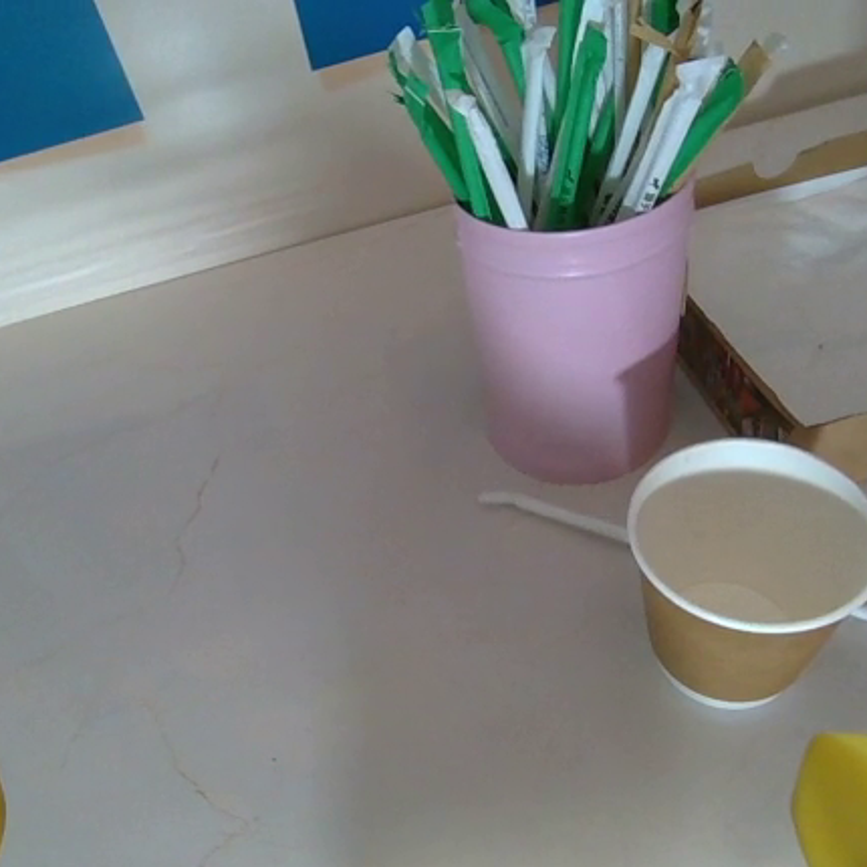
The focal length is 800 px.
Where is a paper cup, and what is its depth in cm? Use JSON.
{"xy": [755, 575], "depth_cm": 36.4}
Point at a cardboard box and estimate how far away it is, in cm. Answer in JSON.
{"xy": [865, 303], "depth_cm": 43.6}
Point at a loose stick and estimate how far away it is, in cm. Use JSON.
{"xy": [553, 515], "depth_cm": 42.2}
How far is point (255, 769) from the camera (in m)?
0.365
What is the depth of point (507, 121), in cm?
34.6
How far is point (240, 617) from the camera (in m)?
0.422
